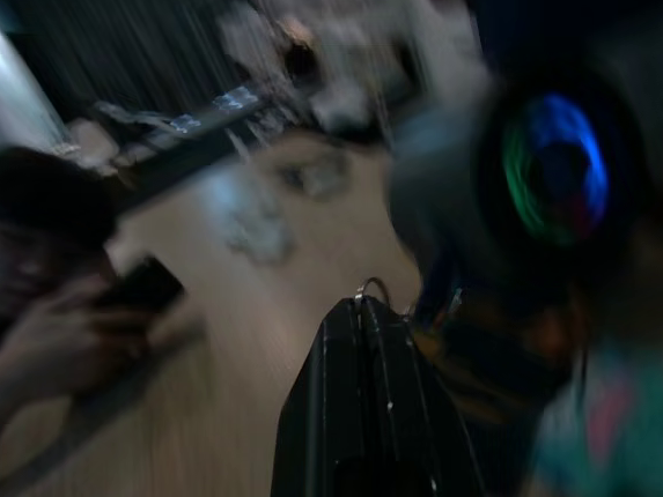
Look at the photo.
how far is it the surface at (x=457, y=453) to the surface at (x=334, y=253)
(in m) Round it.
About 0.44 m
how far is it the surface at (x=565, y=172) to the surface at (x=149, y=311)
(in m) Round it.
About 0.38 m
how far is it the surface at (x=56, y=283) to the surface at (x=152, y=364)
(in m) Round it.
About 0.21 m
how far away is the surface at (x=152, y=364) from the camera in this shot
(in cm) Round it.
About 46 cm
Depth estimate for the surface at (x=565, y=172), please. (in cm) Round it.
About 27 cm
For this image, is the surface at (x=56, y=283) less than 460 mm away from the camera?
Nope
